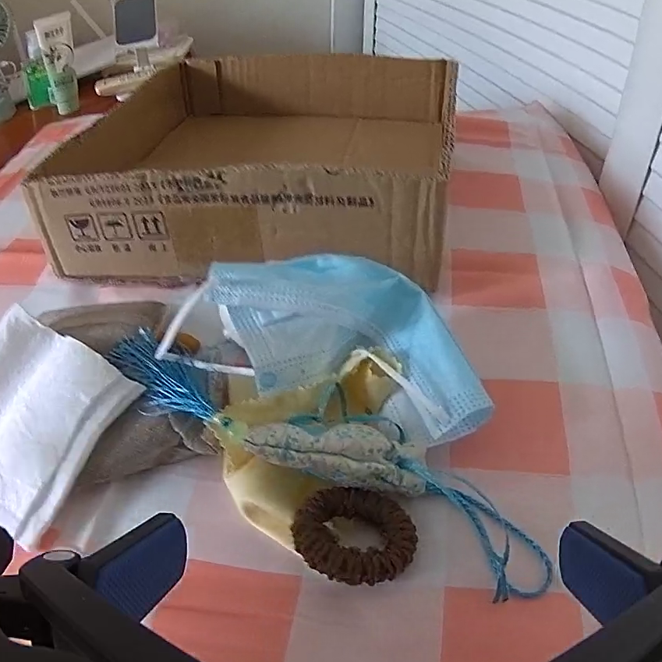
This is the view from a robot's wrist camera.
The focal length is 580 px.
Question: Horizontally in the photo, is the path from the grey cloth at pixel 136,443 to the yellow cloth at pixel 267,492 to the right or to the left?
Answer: right

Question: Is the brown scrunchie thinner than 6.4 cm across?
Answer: yes

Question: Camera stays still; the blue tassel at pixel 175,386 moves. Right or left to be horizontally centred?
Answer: right

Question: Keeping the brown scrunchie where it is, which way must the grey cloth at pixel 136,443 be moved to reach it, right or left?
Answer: right

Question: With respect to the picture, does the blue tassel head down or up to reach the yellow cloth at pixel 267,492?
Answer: down

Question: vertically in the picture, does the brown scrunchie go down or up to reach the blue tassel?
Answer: up

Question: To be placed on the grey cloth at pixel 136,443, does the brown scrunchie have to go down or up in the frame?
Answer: up

